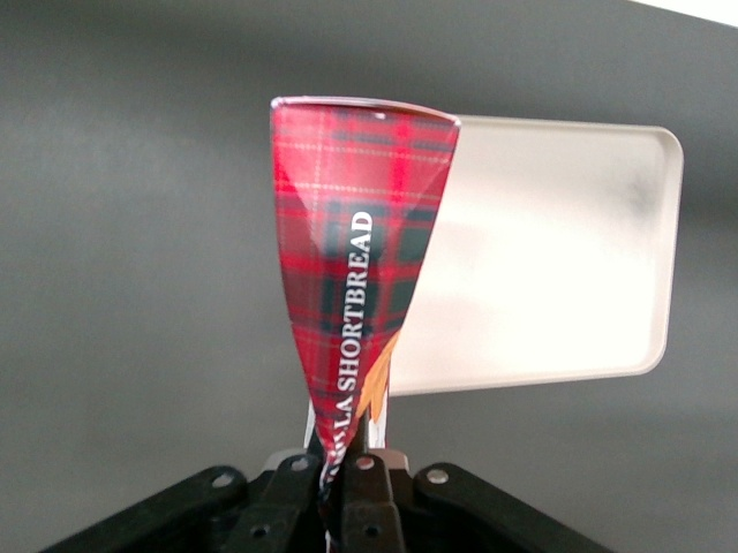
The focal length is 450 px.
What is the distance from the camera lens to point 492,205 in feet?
1.449

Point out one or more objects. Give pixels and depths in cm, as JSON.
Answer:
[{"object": "box", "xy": [359, 265], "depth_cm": 10.2}]

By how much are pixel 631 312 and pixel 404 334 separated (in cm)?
26.1

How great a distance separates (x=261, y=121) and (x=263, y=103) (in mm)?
16

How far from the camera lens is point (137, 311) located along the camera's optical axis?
387 mm

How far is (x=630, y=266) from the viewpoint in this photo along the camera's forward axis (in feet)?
1.585

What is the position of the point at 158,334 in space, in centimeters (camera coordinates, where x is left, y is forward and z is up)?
(18.9, 39.4, -4.6)

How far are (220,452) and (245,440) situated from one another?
0.024 m

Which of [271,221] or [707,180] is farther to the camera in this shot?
[707,180]

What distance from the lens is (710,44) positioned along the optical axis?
18.29 inches

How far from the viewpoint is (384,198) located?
9.9cm

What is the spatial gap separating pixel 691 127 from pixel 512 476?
0.421 meters

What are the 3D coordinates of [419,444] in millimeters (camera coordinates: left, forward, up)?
(-48, 461, -167)

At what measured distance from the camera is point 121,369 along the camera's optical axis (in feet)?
1.283

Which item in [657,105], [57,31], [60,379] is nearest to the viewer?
[57,31]

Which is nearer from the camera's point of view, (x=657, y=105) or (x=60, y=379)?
(x=60, y=379)

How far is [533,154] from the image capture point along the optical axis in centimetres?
44.3

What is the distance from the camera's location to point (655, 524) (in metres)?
0.530
